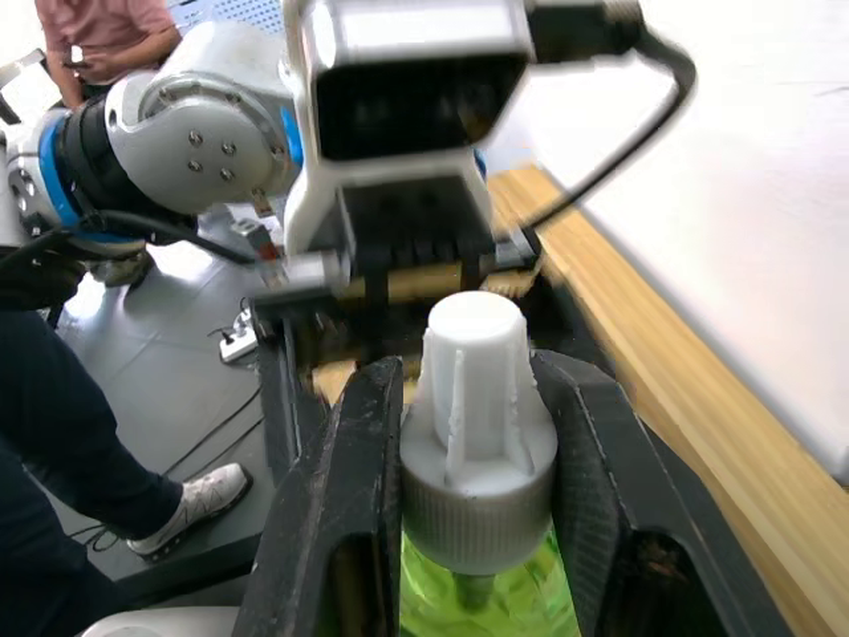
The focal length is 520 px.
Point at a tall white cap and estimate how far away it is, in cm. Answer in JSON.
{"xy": [479, 437], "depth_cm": 7.5}
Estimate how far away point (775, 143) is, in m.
0.251
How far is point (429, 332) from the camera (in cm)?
7.6
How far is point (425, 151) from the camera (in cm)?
12.3
